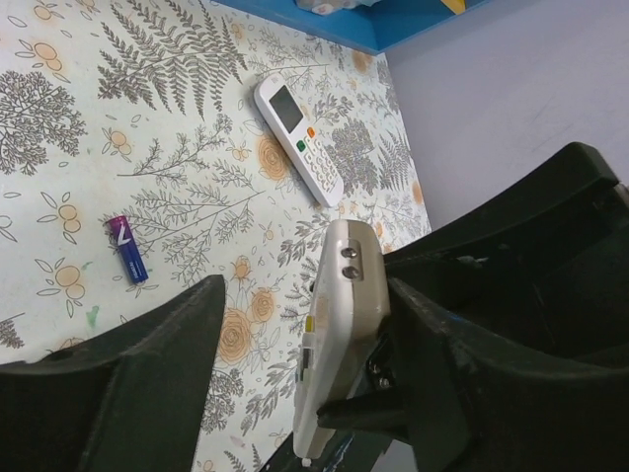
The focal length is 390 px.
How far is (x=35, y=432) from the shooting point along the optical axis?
50 millimetres

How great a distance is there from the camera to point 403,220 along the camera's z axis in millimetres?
606

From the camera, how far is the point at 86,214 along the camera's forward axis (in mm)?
227

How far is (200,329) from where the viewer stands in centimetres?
11.3

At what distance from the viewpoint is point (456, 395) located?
0.073 m

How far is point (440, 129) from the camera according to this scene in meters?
0.687

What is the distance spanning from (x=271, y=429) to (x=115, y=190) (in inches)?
8.80

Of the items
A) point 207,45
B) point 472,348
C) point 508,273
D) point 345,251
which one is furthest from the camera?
point 207,45

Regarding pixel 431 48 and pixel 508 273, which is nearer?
pixel 508 273

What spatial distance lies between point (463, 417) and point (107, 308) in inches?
8.62

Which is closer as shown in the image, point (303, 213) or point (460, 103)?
point (303, 213)

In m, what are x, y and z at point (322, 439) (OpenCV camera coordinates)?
(0.003, 0.089, 0.168)

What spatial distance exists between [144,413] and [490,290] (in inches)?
6.08

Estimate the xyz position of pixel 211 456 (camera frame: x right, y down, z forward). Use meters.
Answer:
(-0.073, 0.156, 0.269)

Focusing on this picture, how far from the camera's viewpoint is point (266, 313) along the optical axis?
334mm

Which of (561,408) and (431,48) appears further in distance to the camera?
(431,48)

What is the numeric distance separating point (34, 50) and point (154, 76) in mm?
77

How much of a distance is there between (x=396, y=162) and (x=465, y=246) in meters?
0.484

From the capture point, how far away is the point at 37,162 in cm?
21.0

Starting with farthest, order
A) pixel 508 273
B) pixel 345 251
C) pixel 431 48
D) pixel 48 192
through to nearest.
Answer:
pixel 431 48
pixel 48 192
pixel 508 273
pixel 345 251

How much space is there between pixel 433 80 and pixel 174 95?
0.514 meters

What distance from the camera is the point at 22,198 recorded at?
0.201m

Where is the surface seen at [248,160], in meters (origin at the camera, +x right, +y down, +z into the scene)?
(-0.059, -0.067, 0.346)
